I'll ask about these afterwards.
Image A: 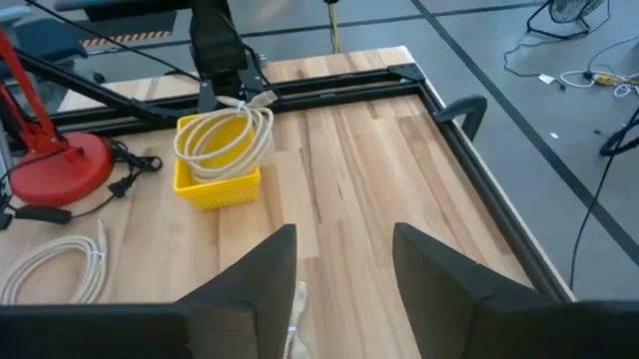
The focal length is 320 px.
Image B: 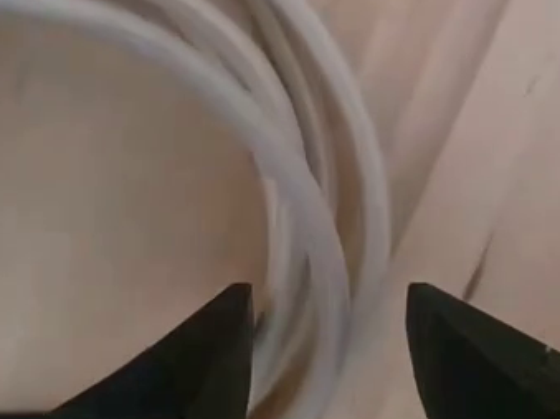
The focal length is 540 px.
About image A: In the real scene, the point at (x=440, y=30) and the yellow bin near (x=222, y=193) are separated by 8.8 ft, point to point.
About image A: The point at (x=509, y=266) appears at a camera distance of 1.4 ft.
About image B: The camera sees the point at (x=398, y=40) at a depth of 0.4 ft.
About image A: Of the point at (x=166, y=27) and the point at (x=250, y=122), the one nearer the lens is the point at (x=250, y=122).
